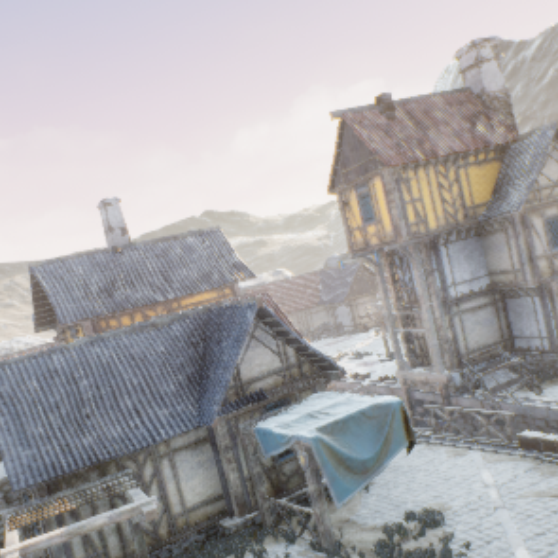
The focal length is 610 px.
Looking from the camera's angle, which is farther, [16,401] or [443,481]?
[443,481]

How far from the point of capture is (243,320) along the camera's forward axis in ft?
57.6

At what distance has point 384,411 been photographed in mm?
15724

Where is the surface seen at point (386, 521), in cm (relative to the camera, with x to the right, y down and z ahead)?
(277, 643, 1583)

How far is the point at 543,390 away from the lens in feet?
81.3

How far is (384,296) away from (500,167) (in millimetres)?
7225

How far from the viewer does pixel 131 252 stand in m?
29.0

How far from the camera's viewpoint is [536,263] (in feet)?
85.2

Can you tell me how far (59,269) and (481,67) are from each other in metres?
21.1

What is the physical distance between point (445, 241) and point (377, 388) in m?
8.80

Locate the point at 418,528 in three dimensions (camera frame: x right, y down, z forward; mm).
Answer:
(3417, 6284, 15076)

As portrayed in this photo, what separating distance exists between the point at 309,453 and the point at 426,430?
8.98 m

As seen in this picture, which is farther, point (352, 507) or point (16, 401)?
point (352, 507)

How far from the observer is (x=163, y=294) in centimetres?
2752

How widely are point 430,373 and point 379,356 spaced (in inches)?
500

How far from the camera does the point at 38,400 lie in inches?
614

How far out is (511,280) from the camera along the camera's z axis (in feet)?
87.9

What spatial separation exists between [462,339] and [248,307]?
42.6ft

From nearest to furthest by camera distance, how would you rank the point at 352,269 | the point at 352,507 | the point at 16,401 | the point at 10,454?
the point at 10,454, the point at 16,401, the point at 352,507, the point at 352,269

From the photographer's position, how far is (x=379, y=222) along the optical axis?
26.7 m

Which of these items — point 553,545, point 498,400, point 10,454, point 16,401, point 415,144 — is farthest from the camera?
point 415,144

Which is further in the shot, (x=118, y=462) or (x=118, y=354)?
(x=118, y=354)

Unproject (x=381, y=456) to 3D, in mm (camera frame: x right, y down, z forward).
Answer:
(2512, 4572, 15375)
